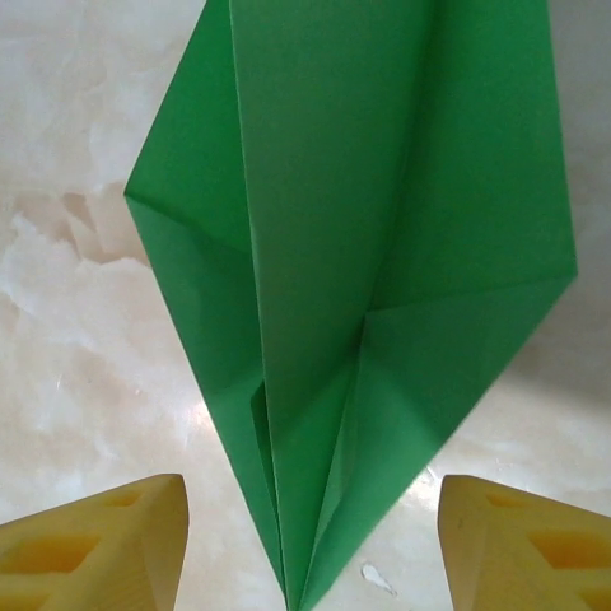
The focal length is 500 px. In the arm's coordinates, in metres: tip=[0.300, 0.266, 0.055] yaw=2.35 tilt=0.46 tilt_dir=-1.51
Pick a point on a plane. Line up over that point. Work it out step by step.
Plane: at (349, 229)
Where the gripper would land: (350, 446)
Offset right in the picture ≈ 0.003 m
Offset up in the picture ≈ 0.050 m
Picture right, in the arm's axes = (cos(yaw), sin(yaw)) = (cos(2.35), sin(2.35)) = (-0.703, 0.711)
Picture up, in the arm's axes = (-sin(yaw), cos(yaw)) = (-0.711, -0.703)
Move = offset right × picture right + offset up × picture up = 0.003 × (-0.703, 0.711) + 0.050 × (-0.711, -0.703) = (-0.038, -0.033) m
Goal = tip + move = (0.300, 0.266) + (-0.038, -0.033) = (0.262, 0.233) m
Length of the move = √((-0.038)² + (-0.033)²) = 0.050 m
Already lined up (within 0.02 m)? 0.050 ≥ 0.02, so no
